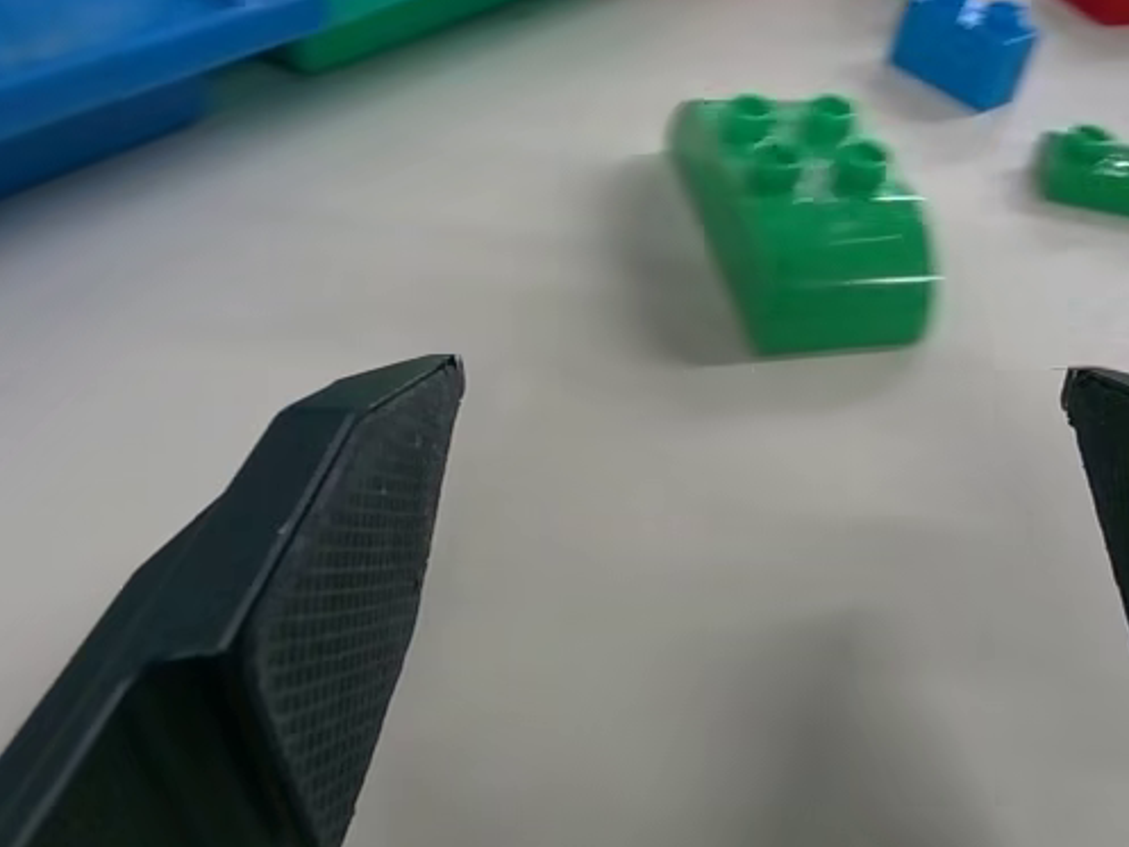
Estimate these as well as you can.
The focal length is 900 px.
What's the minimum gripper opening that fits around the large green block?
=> Approximately 35 millimetres.
